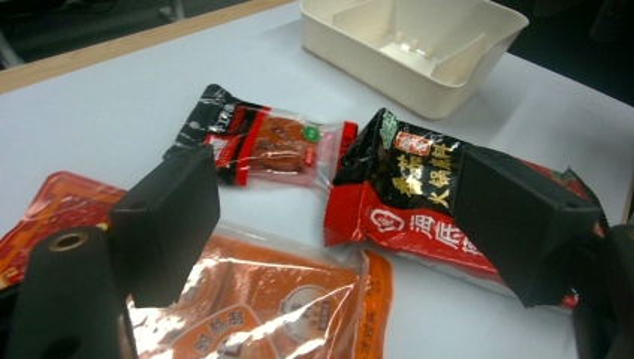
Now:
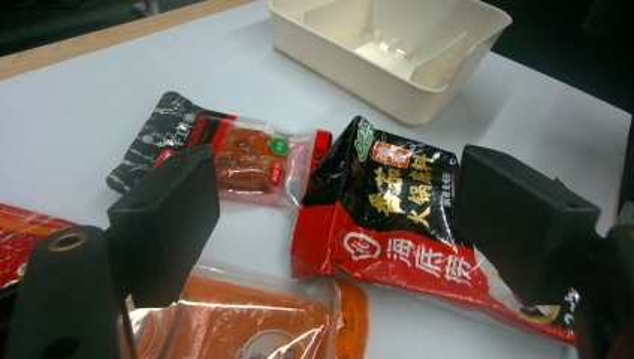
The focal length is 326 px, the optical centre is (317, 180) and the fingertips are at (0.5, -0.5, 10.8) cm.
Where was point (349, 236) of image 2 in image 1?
[375, 212]
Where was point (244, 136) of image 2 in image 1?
[280, 124]
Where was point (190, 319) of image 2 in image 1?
[239, 274]
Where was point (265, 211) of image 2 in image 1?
[299, 190]
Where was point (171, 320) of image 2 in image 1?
[223, 274]
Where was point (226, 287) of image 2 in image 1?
[267, 252]
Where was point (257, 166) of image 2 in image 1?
[293, 150]
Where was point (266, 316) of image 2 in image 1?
[304, 274]
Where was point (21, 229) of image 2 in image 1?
[93, 197]
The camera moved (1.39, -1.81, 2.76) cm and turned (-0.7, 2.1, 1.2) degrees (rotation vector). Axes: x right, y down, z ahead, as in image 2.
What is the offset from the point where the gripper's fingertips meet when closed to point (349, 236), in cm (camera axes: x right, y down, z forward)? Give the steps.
Same point in image 1: (375, 212)
Lens distortion: small
With the camera's turn undone = (375, 212) rotated by (0.7, -2.1, -1.2) degrees = (363, 207)
Disparity in y = 207 - 236 = -29 px
Pixels from centre = 207 - 180 = 27 px
Depth = (focal length * move down - pixels from centre * move ahead) / disparity = (326 * (-1.81) - 27 * 2.76) / (-29) = (-590.06 - 74.52) / (-29) = -664.58 / (-29) = 22.9 cm
Right of the camera = (x - centre x) * depth / focal length = (349 - 317) * 22.9 / 326 = 2.2 cm
Down from the camera = (y - centre y) * depth / focal length = (236 - 180) * 22.9 / 326 = 3.9 cm
From the fingertips = (right, down, depth) - fingertips = (2.2, 3.9, 22.9) - (0.5, -0.5, 10.8) = (1.7, 4.4, 12.1) cm
Between the fingers? no
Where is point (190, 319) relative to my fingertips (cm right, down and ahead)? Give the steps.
Same point in image 1: (239, 274)
Lens distortion: small
With the camera's turn undone = (239, 274) rotated by (0.7, -2.1, -1.2) degrees = (229, 272)
Disparity in y = 272 - 319 = -47 px
Pixels from centre = 272 - 180 = 92 px
Depth = (focal length * move down - pixels from centre * move ahead) / disparity = (326 * (-1.81) - 92 * 2.76) / (-47) = (-590.06 - 253.92) / (-47) = -843.98 / (-47) = 18.0 cm
Right of the camera = (x - centre x) * depth / focal length = (190 - 317) * 18.0 / 326 = -7.0 cm
Down from the camera = (y - centre y) * depth / focal length = (319 - 180) * 18.0 / 326 = 7.7 cm
From the fingertips = (right, down, depth) - fingertips = (-7.0, 7.7, 18.0) - (0.5, -0.5, 10.8) = (-7.5, 8.2, 7.2) cm
Between the fingers? no
